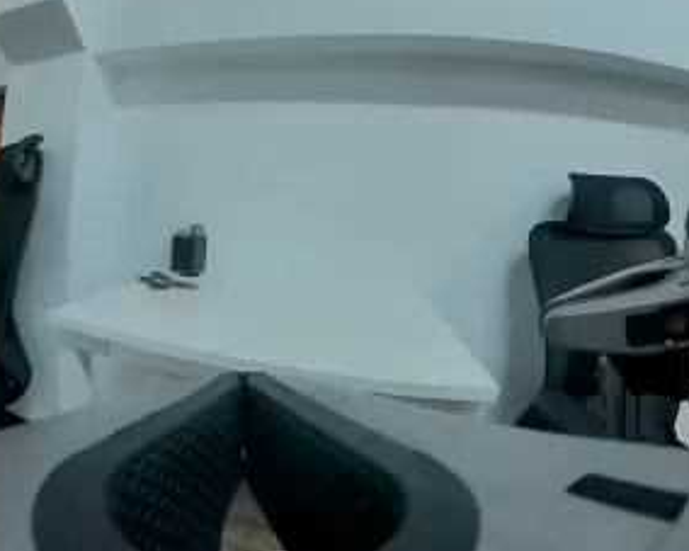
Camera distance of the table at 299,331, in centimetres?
76 centimetres
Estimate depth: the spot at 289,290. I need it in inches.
43 inches
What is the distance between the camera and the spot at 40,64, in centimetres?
87 centimetres
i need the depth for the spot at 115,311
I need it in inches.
27 inches
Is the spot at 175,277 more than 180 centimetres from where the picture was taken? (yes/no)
no
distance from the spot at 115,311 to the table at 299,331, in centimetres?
39 centimetres
